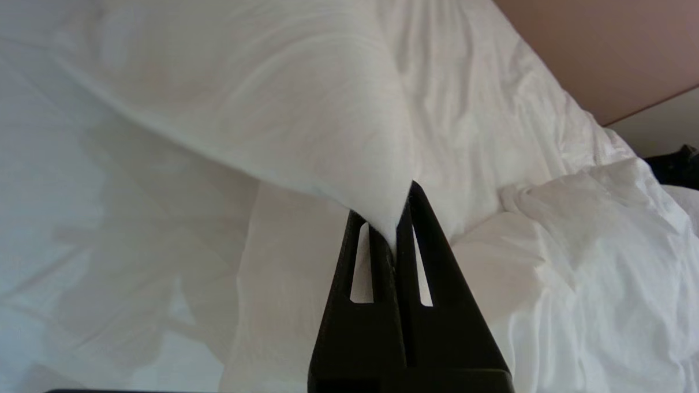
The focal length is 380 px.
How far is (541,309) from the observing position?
448 millimetres

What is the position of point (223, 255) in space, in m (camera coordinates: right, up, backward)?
(-0.144, -0.068, -0.431)

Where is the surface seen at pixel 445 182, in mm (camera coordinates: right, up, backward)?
(174, 24, -680)

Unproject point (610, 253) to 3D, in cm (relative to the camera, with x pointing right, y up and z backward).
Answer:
(43.9, -9.6, -62.1)

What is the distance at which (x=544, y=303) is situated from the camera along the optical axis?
46.1 centimetres

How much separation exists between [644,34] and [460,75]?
4.904 ft

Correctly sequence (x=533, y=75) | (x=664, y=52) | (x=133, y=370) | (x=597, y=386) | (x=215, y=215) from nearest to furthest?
(x=133, y=370) → (x=215, y=215) → (x=597, y=386) → (x=533, y=75) → (x=664, y=52)

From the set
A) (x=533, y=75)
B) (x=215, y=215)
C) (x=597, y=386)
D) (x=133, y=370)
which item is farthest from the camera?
(x=533, y=75)

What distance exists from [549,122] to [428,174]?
810mm

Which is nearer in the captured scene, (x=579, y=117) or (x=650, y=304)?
(x=650, y=304)

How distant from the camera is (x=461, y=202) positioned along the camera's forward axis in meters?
0.70

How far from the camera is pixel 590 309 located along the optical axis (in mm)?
590

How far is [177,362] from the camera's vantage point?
37.9 cm

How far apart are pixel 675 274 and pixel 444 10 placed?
2.870ft

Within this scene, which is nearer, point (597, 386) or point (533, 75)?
point (597, 386)

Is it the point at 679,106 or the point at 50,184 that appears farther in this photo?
the point at 679,106

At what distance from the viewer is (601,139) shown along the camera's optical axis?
143.3cm

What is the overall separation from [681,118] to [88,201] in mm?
2566

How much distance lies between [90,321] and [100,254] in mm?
64

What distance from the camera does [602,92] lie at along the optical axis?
203.7 cm

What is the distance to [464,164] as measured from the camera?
788 millimetres

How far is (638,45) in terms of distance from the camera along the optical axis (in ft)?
6.03

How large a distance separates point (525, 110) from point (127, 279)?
3.733ft
